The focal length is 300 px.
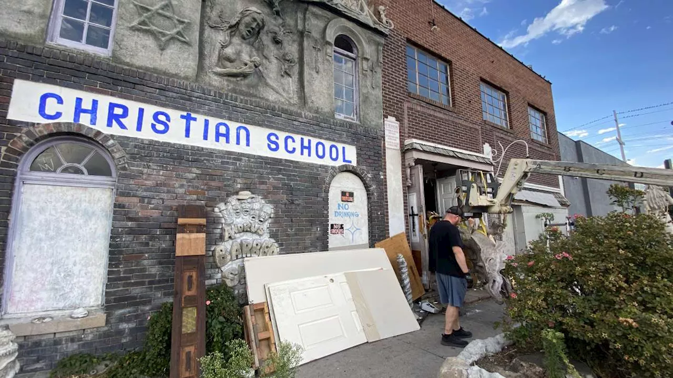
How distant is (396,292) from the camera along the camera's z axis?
4.94 metres

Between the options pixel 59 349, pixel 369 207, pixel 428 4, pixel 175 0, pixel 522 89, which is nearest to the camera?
pixel 59 349

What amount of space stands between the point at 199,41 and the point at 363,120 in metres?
3.34

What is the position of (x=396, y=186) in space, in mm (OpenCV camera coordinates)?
(1347, -47, 6742)

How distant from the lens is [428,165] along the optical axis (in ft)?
26.0

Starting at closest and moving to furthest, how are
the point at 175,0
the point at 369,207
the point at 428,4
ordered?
1. the point at 175,0
2. the point at 369,207
3. the point at 428,4

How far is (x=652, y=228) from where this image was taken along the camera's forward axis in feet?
9.02

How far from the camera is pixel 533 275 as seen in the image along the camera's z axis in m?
3.17

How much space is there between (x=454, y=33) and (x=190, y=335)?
9.94m

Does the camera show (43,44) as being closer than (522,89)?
Yes

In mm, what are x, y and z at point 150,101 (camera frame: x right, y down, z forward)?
(-2594, -1218, 4207)

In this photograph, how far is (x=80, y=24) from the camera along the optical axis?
402 centimetres

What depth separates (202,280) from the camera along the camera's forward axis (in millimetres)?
3820

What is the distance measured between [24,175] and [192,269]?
2164 millimetres

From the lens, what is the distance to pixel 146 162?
4074mm

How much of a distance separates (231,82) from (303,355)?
4178 millimetres

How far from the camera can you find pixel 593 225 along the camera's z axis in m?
3.10

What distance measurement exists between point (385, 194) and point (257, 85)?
3.35 meters

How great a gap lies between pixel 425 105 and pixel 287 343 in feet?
21.6

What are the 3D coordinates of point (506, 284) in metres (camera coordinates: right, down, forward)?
(2.86, 1.61, 5.07)

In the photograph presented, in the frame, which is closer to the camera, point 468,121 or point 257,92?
point 257,92

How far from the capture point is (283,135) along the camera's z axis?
17.3ft
